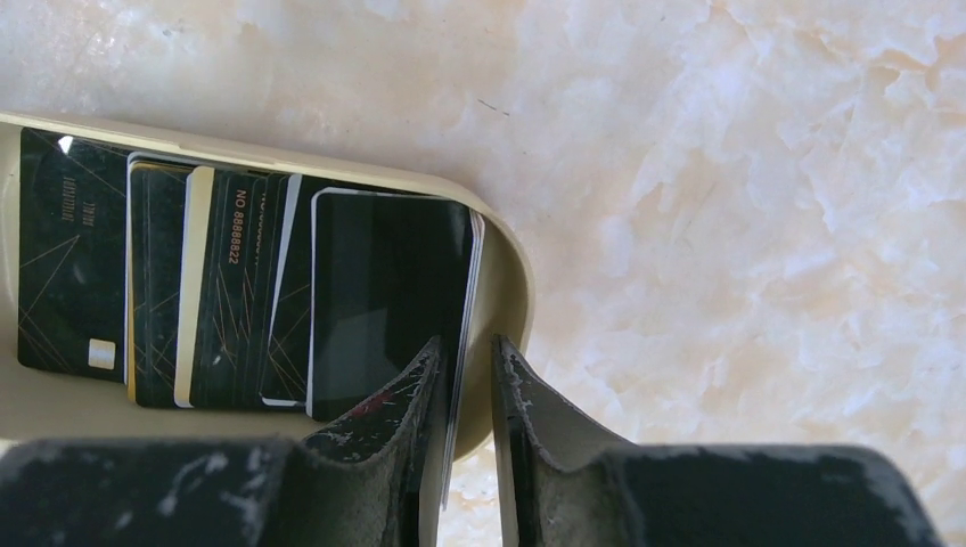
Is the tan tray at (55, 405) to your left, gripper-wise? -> Yep
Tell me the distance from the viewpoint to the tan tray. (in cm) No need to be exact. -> The tan tray is at a depth of 16cm.
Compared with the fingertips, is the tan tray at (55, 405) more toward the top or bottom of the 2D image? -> The tan tray at (55, 405) is nearer the bottom of the 2D image than the fingertips.
